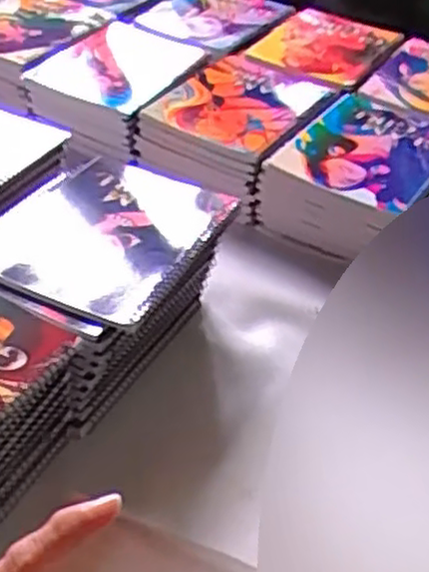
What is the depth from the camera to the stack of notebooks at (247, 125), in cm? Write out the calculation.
Edges: (136, 149), (338, 90)
Actual size parallel to the image plane ≈ 25.0 cm
Size in pixels = √((338 − 136)² + (149 − 90)²) = 210 px
Focal length ≈ 740 px
Depth = focal length × actual size / size in pixels = 740 × 25.0 / 210 = 88.1 cm
